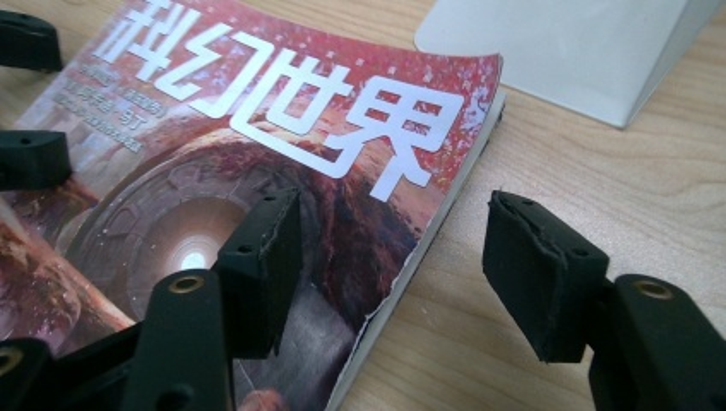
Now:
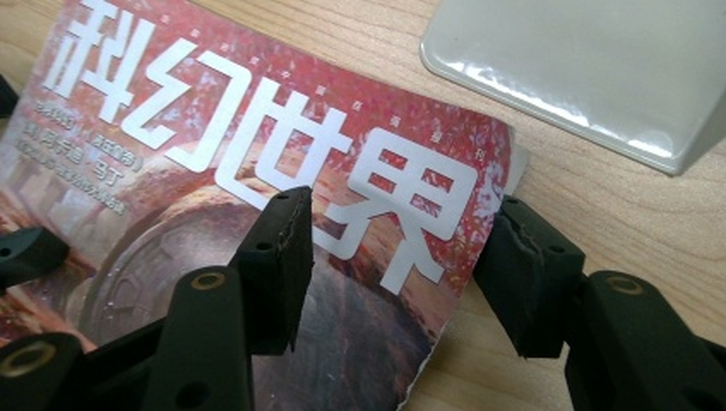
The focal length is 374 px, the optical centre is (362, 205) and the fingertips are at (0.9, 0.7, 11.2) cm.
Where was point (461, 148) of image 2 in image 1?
[449, 83]
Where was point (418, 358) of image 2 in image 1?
[403, 254]
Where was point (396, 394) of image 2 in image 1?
[379, 293]
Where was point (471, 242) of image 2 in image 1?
[458, 149]
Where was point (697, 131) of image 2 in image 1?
[635, 95]
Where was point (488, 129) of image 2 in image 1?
[475, 65]
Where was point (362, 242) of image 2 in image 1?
[355, 162]
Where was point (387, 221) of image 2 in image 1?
[380, 143]
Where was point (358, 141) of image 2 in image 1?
[358, 86]
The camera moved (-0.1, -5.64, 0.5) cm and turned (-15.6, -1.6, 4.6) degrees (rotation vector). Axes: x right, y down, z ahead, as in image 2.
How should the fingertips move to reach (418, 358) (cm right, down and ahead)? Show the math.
Match in image 1: (403, 254)
Lens distortion: small
Corrected for the turn = (403, 254) rotated by (15.6, 1.6, -4.6) degrees = (413, 148)
Parallax in y = 148 - 358 = -210 px
Pixels from centre = 148 - 205 = -57 px
Depth = (focal length × move down - pixels from centre × move ahead) / parallax = (374 × (-5.64) - (-57) × 0.5) / (-210) = (-2109.36 - (-28.5)) / (-210) = -2080.86 / (-210) = 9.9 cm
Right of the camera = (x - centre x) × depth / focal length = (418 - 362) × 9.9 / 374 = 1.5 cm
Down from the camera = (y - centre y) × depth / focal length = (358 - 205) × 9.9 / 374 = 4.0 cm
From the fingertips = (right, down, depth) - fingertips = (1.5, 4.0, 9.9) - (0.9, 0.7, 11.2) = (0.6, 3.3, -1.3) cm
Between the fingers? no
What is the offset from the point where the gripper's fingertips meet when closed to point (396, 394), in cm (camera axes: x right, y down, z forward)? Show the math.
Match in image 1: (379, 293)
Lens distortion: small
Corrected for the turn = (379, 293) rotated by (15.6, 1.6, -4.6) degrees = (392, 188)
Parallax in y = 188 - 394 = -206 px
Pixels from centre = 188 - 205 = -17 px
Depth = (focal length × move down - pixels from centre × move ahead) / parallax = (374 × (-5.64) - (-17) × 0.5) / (-206) = (-2109.36 - (-8.5)) / (-206) = -2100.86 / (-206) = 10.2 cm
Right of the camera = (x - centre x) × depth / focal length = (396 - 362) × 10.2 / 374 = 0.9 cm
Down from the camera = (y - centre y) × depth / focal length = (394 - 205) × 10.2 / 374 = 5.2 cm
From the fingertips = (right, down, depth) - fingertips = (0.9, 5.2, 10.2) - (0.9, 0.7, 11.2) = (0.0, 4.5, -1.0) cm
Between the fingers? no
